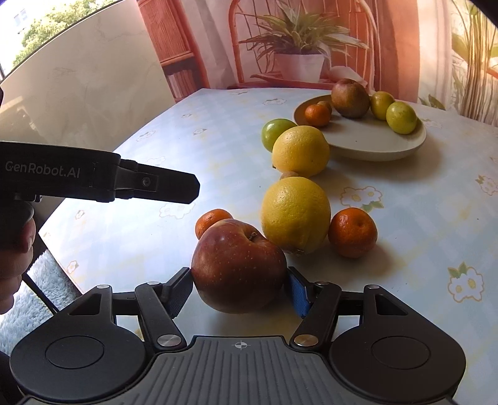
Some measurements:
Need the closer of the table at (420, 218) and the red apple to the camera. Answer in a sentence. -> In this photo, of the table and the red apple, the one closer to the camera is the red apple.
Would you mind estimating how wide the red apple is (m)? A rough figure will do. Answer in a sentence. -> To fit around the red apple, the fingers should spread 0.05m.
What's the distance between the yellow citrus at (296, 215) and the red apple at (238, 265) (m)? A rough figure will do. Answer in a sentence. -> The estimated distance from the red apple to the yellow citrus is 0.06m.
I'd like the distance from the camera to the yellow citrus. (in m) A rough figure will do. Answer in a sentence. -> Measured from the camera, the yellow citrus is 0.15m away.
